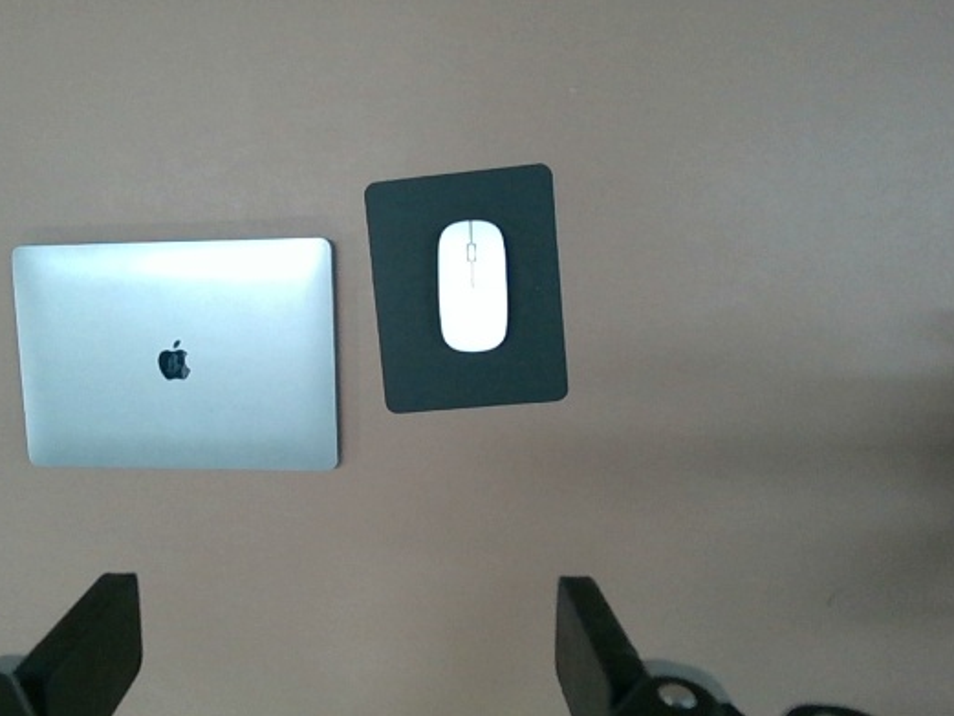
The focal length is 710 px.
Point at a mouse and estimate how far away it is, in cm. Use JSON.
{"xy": [475, 284], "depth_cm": 61.3}
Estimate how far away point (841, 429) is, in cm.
61.3
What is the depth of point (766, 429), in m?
0.619
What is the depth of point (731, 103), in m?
0.592
